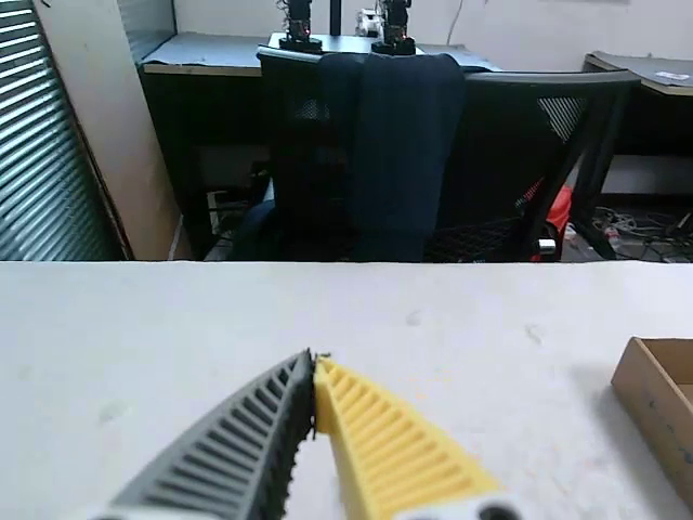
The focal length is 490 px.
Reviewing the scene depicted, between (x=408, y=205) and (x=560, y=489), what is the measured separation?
1.067ft

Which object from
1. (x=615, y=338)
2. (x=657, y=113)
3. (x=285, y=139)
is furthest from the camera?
(x=657, y=113)

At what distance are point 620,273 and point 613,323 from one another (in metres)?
0.10

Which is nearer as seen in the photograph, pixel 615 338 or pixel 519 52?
pixel 615 338

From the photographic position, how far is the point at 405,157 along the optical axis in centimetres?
53.6

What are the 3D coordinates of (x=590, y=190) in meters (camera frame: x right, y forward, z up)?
(1.066, 2.153, 0.316)

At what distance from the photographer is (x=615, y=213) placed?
90.09 inches

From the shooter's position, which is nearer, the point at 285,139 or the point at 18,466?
the point at 18,466

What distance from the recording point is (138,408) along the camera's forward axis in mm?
361

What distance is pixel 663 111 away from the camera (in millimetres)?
2004

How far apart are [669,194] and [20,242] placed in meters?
2.56

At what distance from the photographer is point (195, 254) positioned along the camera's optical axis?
1645mm

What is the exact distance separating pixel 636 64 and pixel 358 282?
2013 millimetres

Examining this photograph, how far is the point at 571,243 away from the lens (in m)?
2.03

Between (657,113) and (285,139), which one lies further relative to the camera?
(657,113)

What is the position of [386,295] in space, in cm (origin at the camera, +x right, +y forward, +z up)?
(3.9, 49.2, -3.3)

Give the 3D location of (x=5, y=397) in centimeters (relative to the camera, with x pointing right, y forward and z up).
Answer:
(-25.6, 36.6, -10.1)

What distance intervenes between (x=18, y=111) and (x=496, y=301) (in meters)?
0.78

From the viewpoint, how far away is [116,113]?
113.5cm

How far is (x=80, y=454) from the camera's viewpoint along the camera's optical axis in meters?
0.33

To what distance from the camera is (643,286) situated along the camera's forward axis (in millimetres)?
520

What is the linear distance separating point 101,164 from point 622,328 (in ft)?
3.31

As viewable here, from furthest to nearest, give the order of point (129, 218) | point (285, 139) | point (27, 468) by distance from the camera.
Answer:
point (129, 218), point (285, 139), point (27, 468)
